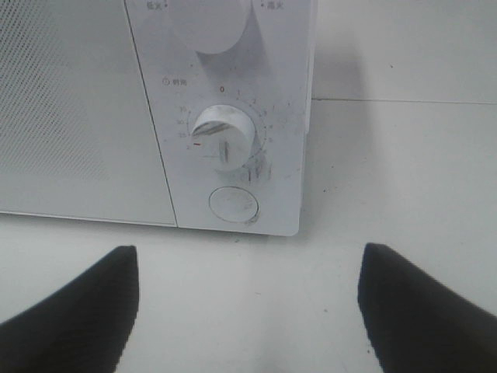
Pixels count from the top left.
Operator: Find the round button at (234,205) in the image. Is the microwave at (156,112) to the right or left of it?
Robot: Left
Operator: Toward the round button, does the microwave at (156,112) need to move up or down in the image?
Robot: Down
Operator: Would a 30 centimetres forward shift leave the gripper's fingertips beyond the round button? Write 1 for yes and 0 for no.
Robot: 1
